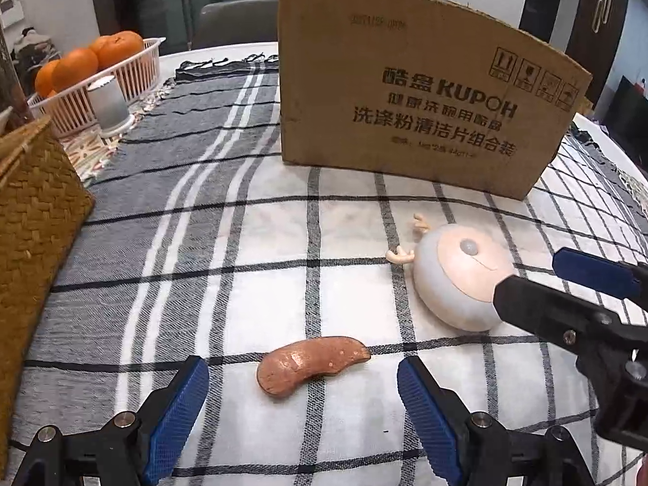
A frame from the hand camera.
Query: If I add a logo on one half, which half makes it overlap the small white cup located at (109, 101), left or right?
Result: left
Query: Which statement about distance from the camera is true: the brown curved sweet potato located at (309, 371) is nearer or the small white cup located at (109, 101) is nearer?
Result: the brown curved sweet potato is nearer
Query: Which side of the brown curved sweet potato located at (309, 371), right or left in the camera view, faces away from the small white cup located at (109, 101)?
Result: right
